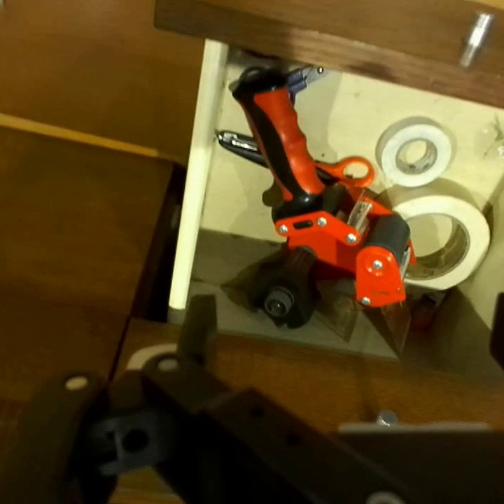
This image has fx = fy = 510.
90 mm wide hole, the pale tape roll near (416, 173) pass or not Yes
